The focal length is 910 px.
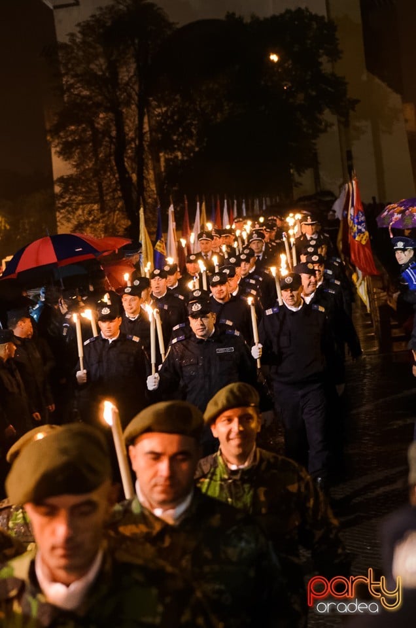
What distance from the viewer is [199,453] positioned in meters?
3.28

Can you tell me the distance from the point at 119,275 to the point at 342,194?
9.21 metres

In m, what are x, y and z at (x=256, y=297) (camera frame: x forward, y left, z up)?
(11.31, -0.60, 0.21)

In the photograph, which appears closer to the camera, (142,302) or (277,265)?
(142,302)

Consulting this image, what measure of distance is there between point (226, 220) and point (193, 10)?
2133 centimetres

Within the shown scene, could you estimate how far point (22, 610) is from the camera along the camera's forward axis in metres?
2.45

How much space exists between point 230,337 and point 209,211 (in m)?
34.5

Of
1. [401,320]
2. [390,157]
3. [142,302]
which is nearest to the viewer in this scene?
[142,302]

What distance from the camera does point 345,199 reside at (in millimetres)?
19141

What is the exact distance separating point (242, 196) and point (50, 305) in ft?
89.6

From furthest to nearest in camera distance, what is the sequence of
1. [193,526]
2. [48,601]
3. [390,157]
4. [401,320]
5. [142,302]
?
[390,157] > [401,320] > [142,302] > [193,526] > [48,601]

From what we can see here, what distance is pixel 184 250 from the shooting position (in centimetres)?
1706

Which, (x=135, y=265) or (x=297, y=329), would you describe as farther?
(x=135, y=265)

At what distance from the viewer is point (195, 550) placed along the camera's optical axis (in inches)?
116

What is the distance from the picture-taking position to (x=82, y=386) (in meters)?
8.47

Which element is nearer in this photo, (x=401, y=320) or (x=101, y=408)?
(x=101, y=408)

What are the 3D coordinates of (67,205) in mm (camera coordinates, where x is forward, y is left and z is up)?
(39406, 6121, 4729)

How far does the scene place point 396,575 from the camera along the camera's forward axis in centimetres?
258

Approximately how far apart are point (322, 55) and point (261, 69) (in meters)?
3.35

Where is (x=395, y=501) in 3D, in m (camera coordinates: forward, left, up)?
(7.35, -1.52, -1.52)

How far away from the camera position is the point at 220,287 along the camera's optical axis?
990 centimetres

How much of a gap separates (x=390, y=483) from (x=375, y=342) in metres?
8.19

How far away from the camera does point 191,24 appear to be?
144 feet
